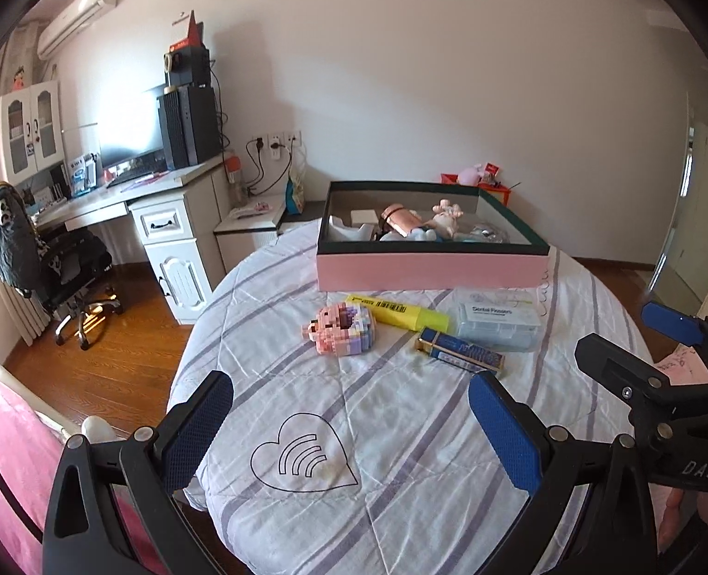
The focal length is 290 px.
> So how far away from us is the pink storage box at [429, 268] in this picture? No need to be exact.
30 cm
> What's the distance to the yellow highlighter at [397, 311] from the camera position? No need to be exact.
26 cm
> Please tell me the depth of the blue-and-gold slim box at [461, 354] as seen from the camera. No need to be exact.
22 cm
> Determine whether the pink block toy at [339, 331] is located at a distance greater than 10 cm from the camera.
Yes
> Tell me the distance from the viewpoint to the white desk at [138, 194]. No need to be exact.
86 cm
